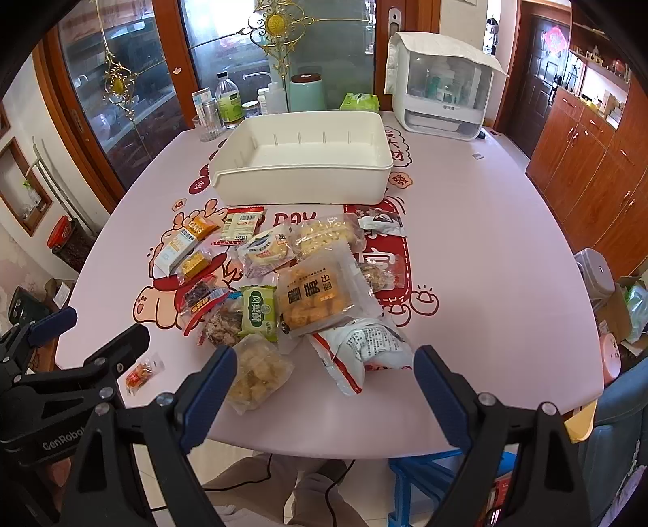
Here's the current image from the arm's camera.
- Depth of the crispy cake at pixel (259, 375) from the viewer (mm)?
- 248 mm.
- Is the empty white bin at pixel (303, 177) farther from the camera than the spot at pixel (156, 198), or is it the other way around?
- The spot at pixel (156, 198).
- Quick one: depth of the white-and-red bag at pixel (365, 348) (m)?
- 0.227 m.
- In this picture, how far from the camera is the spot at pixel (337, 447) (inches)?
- 9.0 in.
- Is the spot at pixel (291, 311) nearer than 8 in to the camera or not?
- No.
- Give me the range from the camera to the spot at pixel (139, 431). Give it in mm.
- 56 mm.
